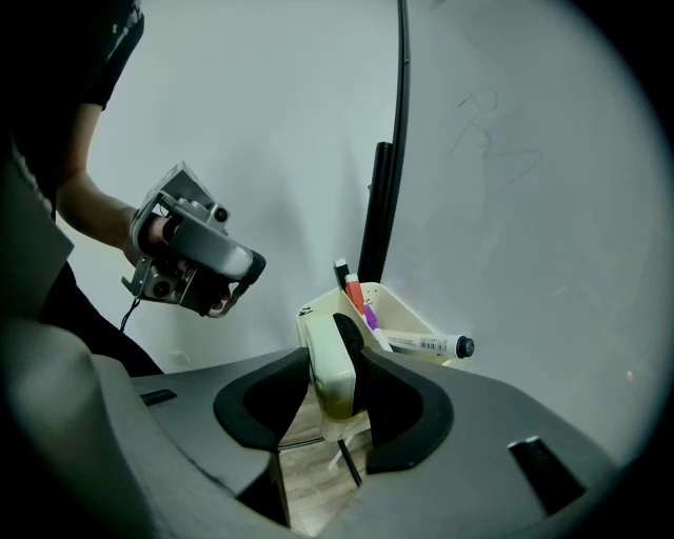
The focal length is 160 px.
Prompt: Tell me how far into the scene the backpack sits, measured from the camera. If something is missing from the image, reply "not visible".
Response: not visible

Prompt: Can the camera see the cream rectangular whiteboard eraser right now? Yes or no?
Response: Yes

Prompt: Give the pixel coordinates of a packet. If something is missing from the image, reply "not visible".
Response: not visible

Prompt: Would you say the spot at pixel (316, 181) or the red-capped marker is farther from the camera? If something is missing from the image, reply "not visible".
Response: The spot at pixel (316, 181)

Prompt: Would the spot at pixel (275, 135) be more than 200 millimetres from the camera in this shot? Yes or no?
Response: Yes

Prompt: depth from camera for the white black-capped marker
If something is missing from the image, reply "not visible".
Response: 110 millimetres

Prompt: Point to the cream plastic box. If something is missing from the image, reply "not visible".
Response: (405, 313)

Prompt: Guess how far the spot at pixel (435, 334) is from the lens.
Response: 110 millimetres

